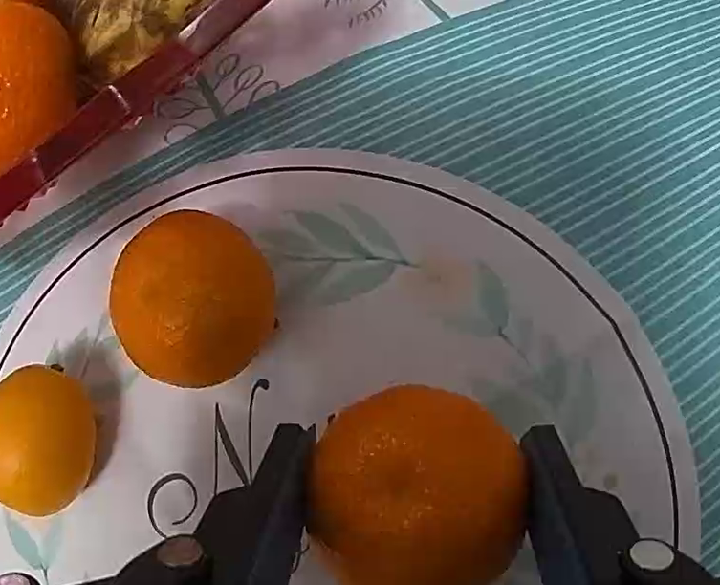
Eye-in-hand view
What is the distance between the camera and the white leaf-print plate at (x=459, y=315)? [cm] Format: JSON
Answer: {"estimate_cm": 14.6}
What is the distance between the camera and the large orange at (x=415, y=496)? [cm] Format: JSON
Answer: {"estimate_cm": 9.8}
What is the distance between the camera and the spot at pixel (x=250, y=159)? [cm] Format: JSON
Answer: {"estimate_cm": 16.7}
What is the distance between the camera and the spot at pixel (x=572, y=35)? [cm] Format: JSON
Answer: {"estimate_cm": 17.6}
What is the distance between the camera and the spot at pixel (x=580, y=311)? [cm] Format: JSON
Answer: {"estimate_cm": 14.4}
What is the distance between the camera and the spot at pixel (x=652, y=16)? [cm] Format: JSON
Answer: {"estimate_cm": 17.9}
